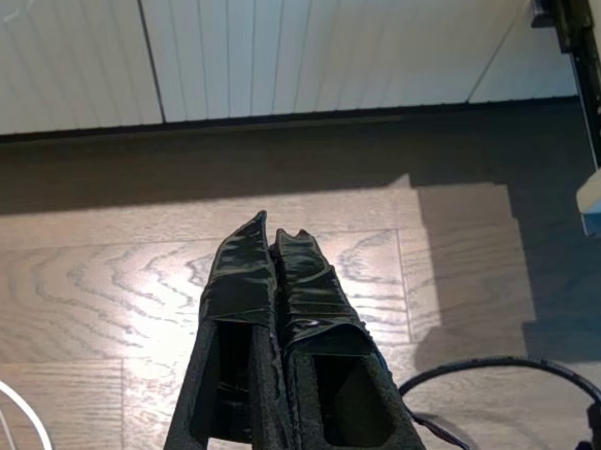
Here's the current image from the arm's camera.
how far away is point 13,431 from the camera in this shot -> The camera is 26.7 in from point 13,431.
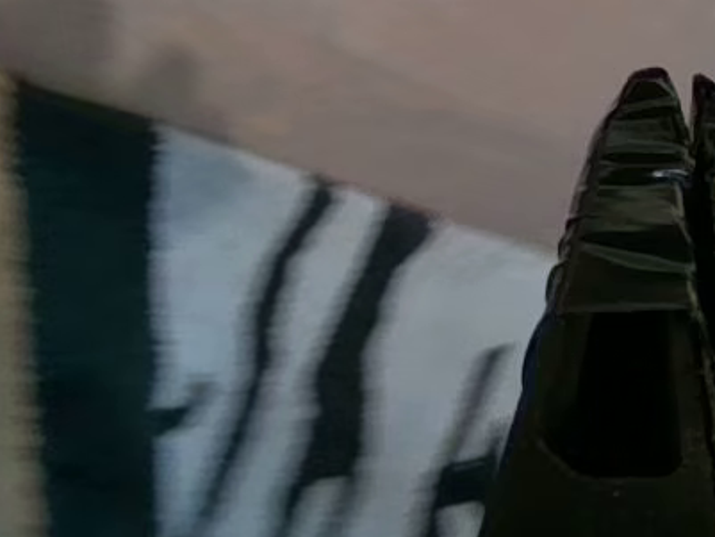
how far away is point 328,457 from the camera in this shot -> The camera is 34.6 in from point 328,457.
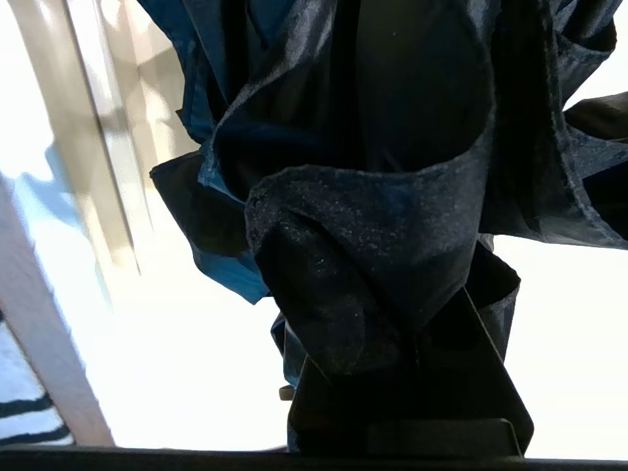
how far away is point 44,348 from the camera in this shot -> The camera is 26.4 in from point 44,348.
